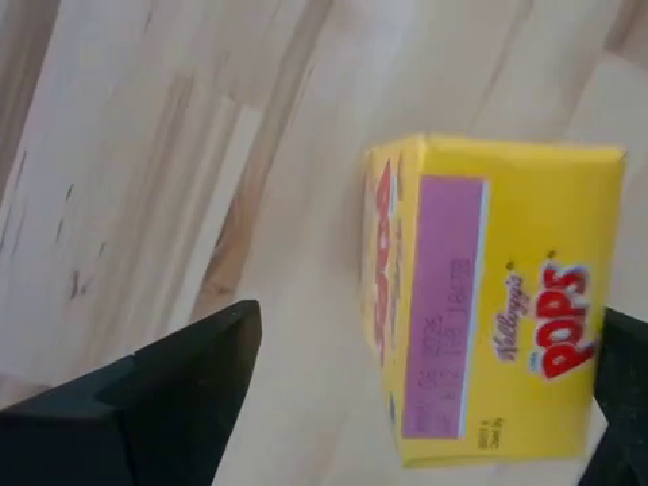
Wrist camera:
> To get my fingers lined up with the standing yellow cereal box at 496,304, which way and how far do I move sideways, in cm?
Close to 1.2 centimetres right.
